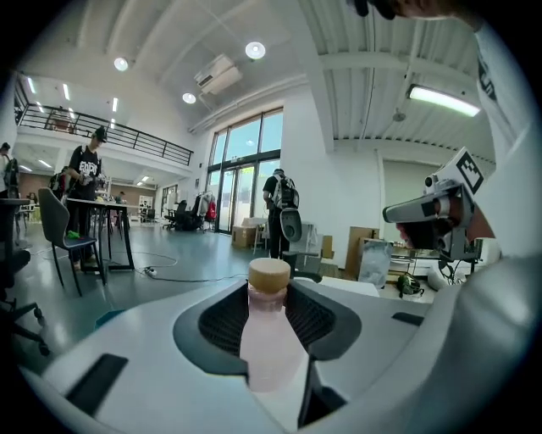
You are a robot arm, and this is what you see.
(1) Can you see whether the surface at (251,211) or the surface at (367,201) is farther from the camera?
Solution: surface at (251,211)
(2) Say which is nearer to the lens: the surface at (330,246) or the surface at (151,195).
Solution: surface at (330,246)
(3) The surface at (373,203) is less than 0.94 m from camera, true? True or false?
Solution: False.
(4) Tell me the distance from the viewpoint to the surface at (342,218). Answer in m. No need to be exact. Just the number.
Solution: 2.4
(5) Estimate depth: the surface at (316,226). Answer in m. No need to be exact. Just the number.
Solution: 2.5
